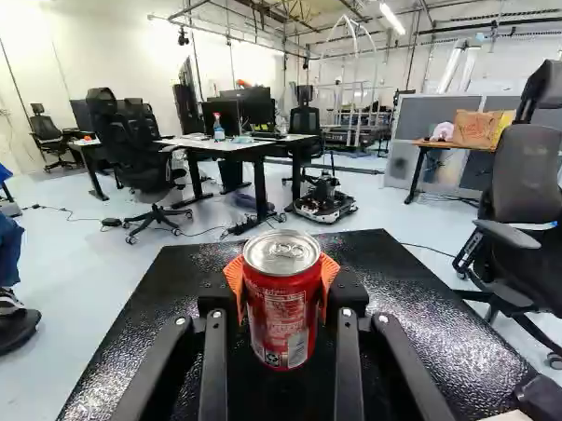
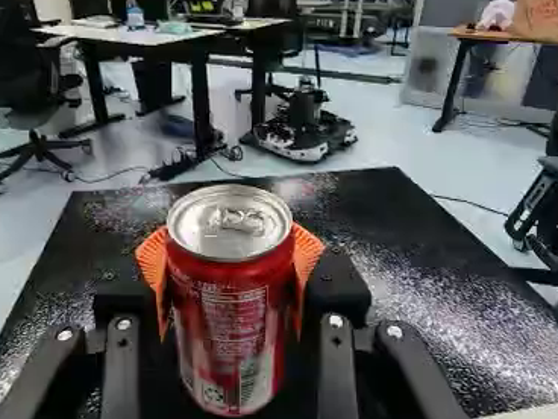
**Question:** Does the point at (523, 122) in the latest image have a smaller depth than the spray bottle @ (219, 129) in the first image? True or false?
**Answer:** False.

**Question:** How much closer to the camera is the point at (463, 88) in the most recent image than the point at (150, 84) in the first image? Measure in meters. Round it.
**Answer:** 2.0

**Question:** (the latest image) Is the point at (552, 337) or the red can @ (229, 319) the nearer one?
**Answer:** red can @ (229, 319)

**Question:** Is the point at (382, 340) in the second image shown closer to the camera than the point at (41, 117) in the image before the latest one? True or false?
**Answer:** True.

